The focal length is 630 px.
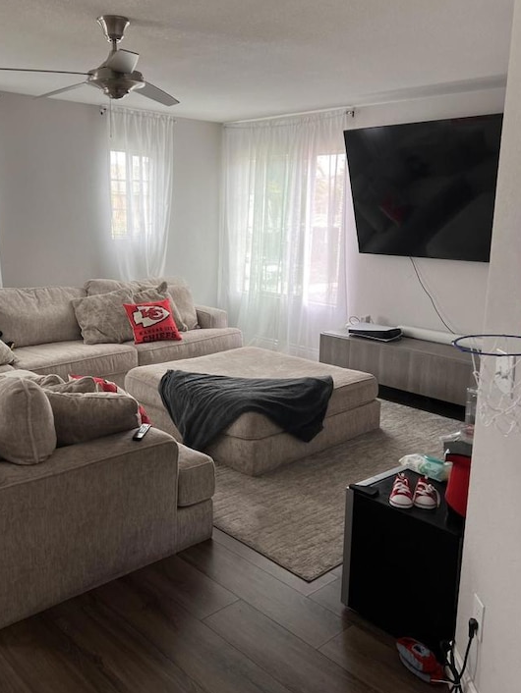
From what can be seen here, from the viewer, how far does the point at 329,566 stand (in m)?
2.80

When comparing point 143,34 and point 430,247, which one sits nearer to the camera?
point 143,34

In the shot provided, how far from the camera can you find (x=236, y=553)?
2.89 meters

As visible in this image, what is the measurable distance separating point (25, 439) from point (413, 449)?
270 centimetres

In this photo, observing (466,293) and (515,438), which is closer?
(515,438)

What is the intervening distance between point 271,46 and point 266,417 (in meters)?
2.25

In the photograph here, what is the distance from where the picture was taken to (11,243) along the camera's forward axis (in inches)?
223

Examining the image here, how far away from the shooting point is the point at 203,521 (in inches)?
117

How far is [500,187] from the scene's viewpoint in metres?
1.75

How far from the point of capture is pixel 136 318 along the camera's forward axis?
213 inches

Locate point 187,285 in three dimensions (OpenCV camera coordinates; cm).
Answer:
(-76, -63, 641)

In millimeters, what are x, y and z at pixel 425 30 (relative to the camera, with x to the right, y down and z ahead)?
(909, -1747, 3450)

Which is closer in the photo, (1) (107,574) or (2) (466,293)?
(1) (107,574)

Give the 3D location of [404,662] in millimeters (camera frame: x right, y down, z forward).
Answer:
(492, 1081, 2185)

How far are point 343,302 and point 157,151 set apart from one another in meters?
2.52

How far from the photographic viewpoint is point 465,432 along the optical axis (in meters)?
2.75

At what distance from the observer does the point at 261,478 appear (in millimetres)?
3681

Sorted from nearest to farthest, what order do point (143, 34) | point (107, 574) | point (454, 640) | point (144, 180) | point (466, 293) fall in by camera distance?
point (454, 640), point (107, 574), point (143, 34), point (466, 293), point (144, 180)

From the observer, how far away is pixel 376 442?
4297mm

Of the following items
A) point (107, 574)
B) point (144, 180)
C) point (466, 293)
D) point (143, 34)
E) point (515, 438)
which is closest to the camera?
point (515, 438)

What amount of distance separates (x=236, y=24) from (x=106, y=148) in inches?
124

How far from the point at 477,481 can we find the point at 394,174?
4.12m

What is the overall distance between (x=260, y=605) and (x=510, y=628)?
113 cm
